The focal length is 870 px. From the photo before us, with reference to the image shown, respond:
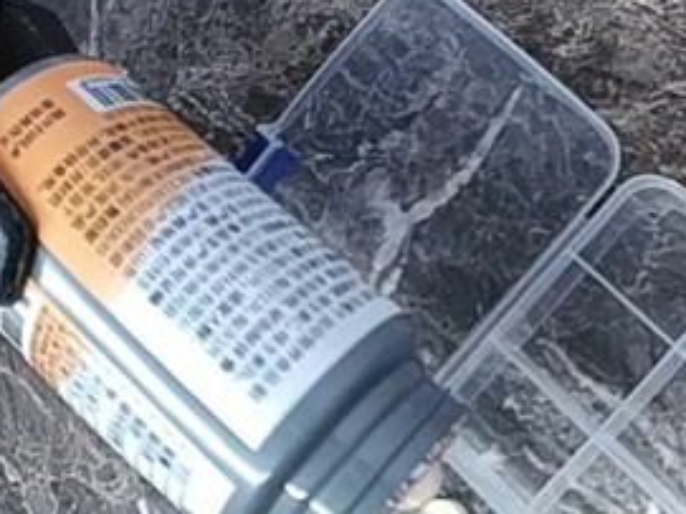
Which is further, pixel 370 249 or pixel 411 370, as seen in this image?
pixel 370 249

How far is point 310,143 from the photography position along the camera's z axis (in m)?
0.240

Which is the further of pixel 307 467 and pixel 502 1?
pixel 502 1

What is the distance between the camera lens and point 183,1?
27.8cm

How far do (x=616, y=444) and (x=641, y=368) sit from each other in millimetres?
18

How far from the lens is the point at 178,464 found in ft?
0.444

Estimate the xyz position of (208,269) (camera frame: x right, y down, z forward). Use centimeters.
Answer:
(-2.1, 0.2, 13.6)

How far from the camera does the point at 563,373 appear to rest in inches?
7.55

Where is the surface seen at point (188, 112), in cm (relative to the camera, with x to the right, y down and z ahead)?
(-4.8, -4.5, 26.4)

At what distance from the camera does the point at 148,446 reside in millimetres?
139

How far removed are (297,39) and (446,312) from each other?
0.096 m

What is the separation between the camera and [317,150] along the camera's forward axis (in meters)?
0.238

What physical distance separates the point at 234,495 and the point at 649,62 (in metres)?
0.141

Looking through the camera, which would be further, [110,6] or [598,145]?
[110,6]

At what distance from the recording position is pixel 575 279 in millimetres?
195

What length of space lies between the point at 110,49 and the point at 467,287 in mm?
160

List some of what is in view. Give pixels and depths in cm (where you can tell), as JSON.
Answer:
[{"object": "clear organizer box", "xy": [656, 391]}, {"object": "bottle", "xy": [188, 315], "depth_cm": 13.4}]

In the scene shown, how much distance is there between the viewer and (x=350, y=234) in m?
0.227
